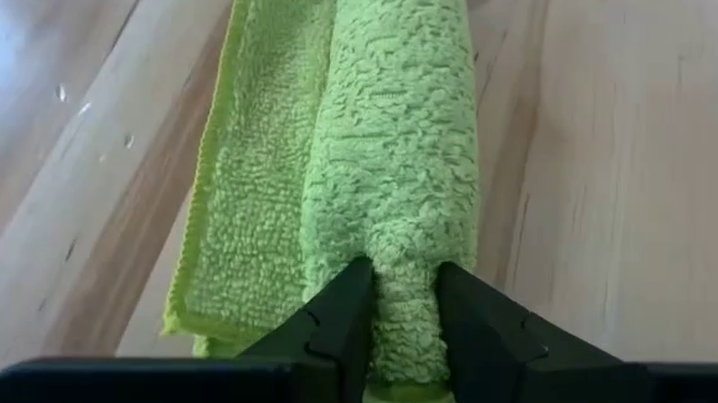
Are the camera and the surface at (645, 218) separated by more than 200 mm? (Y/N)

N

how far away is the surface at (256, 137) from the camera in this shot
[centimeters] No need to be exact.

approximately 13 cm

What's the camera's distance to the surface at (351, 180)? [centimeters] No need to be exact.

approximately 11 cm

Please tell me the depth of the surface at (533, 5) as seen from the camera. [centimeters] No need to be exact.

approximately 15 cm

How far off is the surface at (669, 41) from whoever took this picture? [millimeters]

approximately 141 mm

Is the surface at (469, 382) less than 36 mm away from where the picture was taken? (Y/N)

N

